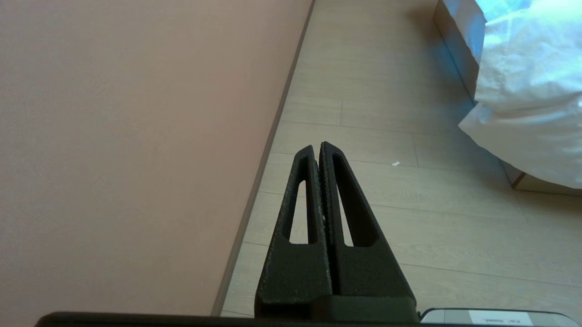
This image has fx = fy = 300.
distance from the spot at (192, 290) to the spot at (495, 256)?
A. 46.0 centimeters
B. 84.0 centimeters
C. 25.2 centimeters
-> B
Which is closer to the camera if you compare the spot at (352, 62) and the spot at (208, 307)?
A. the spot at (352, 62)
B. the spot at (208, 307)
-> B
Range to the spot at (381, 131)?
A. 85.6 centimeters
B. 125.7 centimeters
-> B
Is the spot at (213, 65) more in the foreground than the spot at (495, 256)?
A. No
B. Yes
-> B
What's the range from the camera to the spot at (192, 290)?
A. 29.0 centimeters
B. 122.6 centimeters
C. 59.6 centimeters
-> C
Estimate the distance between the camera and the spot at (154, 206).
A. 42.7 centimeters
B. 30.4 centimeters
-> A
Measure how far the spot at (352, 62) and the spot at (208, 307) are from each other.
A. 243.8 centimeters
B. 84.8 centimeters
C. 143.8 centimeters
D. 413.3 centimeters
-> C
